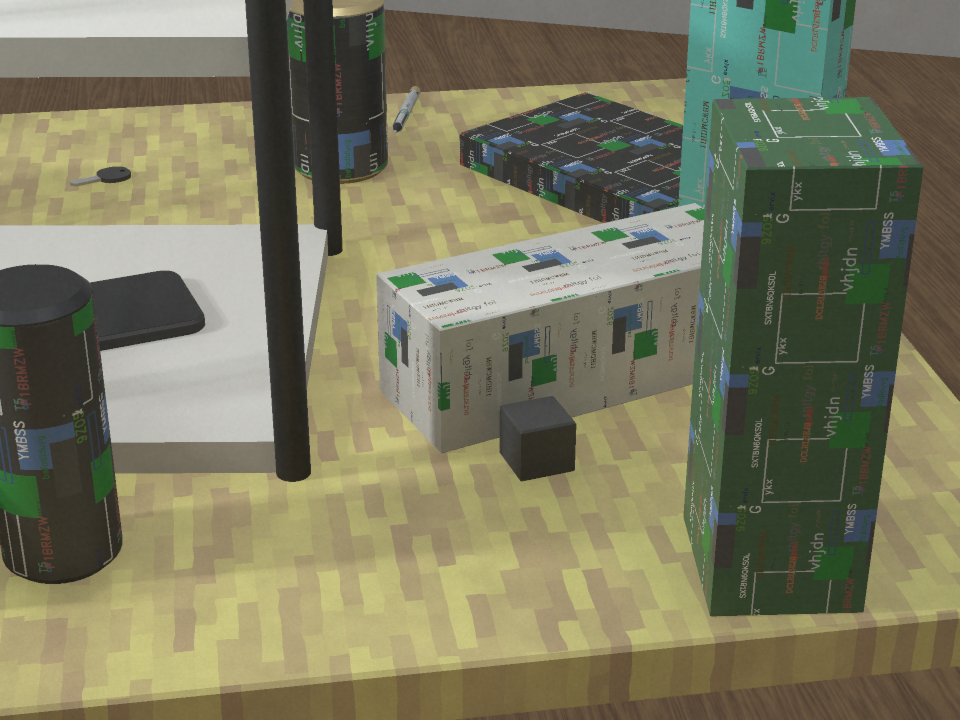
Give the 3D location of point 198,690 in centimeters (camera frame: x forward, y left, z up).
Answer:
(67.7, 11.3, -13.3)

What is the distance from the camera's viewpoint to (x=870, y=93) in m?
3.46

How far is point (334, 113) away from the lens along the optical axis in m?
1.00

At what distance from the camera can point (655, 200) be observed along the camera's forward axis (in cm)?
106.2

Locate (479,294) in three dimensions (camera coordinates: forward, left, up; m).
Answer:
(0.837, 0.000, 0.033)

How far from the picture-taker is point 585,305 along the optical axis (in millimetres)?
840

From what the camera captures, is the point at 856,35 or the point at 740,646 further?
the point at 856,35

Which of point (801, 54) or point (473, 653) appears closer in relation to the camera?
point (473, 653)

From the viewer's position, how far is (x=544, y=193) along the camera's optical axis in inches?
44.19

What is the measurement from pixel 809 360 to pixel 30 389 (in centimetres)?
31.5

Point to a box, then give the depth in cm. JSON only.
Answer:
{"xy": [796, 350], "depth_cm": 66.0}

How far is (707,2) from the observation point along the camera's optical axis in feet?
3.21

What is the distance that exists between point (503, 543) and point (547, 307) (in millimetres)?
127

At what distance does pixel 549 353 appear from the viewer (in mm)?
842

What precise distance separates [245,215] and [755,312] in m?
0.52

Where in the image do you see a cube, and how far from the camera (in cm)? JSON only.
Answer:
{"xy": [537, 438], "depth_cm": 80.5}

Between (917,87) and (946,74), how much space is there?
11.6cm

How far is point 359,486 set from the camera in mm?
811

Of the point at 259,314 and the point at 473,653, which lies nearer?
the point at 473,653
